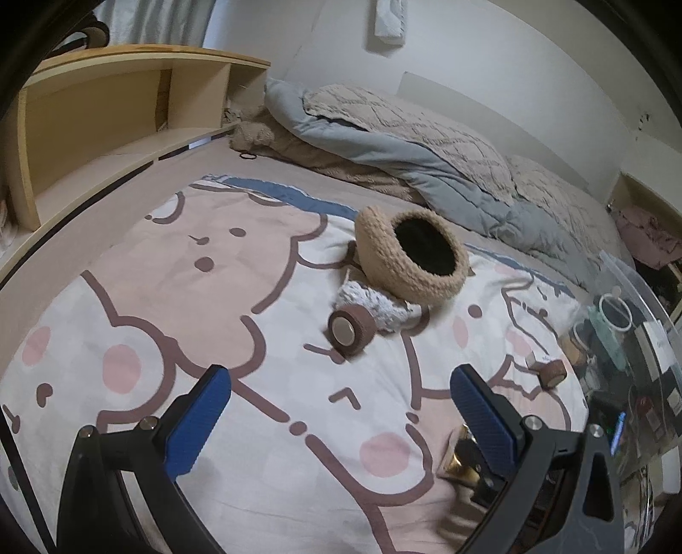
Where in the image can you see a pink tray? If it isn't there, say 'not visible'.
not visible
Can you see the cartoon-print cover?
Yes.
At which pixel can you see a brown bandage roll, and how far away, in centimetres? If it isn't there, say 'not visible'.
(351,329), 24.4 centimeters
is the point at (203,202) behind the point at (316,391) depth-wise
Yes.
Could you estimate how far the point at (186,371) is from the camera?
About 18.5 centimeters.
